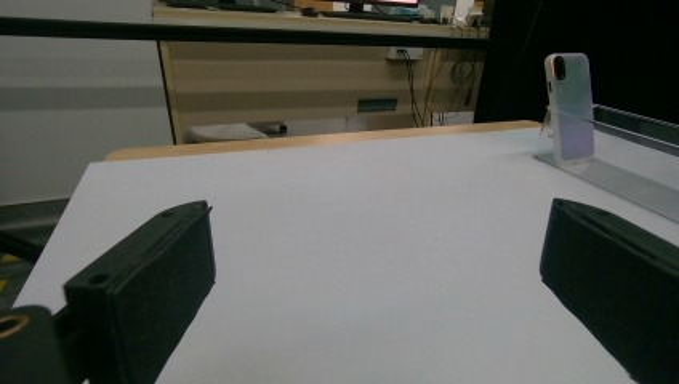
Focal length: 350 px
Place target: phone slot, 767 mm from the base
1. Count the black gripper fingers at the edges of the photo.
Two
2. Tell me the distance from the camera to the spot at pixel <586, 234>. [mm] Number only.
80
3. Tell me the distance from the viewpoint to the spot at pixel <103, 247>. [mm] Number only.
265
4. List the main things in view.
Gripper fingers, white-topped table, phone, clear rack, desk, cables
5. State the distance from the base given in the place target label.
767 mm
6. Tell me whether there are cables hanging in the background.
Yes, dark cables are hanging in the background.
7. Which one is more in the foreground, the spot at pixel <490, 220> or the phone case located at <570, 109>?
spot at pixel <490, 220>
